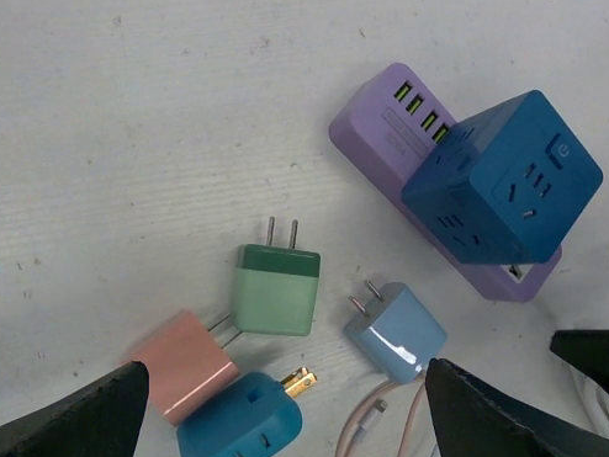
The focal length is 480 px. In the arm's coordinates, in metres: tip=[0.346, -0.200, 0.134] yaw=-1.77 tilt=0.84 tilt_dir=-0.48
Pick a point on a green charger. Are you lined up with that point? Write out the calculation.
Green charger: pixel (279, 290)
Where the gripper would land if it went straight down: (237, 328)
Offset right in the image ≈ 0.021 m
Offset up in the image ≈ 0.018 m
Image right, in the arm's axes = (cos(yaw), sin(yaw)) = (cos(-1.77), sin(-1.77)) = (-0.198, -0.980)
Image up, in the arm's axes = (-sin(yaw), cos(yaw)) = (0.980, -0.198)
Move = offset right × image right + offset up × image up = 0.021 × (-0.198, -0.980) + 0.018 × (0.980, -0.198) = (0.013, -0.024) m
Target = tip + move = (0.346, -0.200) + (0.013, -0.024) = (0.359, -0.224) m
Distance to move = √(0.013² + (-0.024)²) = 0.027 m
Lined up (within 0.02 m)? 0.027 ≥ 0.02, so no
